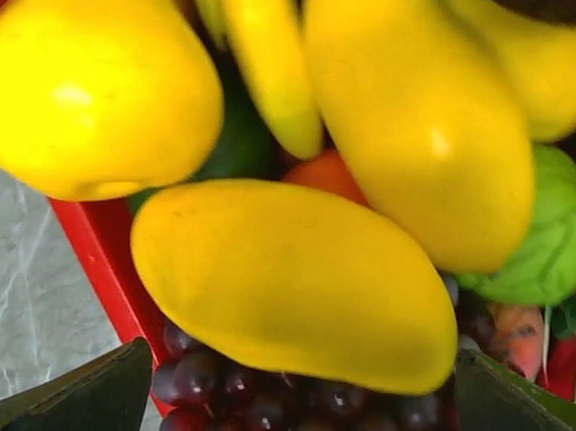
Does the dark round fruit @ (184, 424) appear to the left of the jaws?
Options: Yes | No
Yes
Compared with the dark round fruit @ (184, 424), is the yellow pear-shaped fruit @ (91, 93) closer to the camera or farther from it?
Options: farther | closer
closer
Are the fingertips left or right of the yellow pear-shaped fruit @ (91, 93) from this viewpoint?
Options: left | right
right
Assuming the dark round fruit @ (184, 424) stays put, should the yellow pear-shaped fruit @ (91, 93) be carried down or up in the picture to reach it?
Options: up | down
down
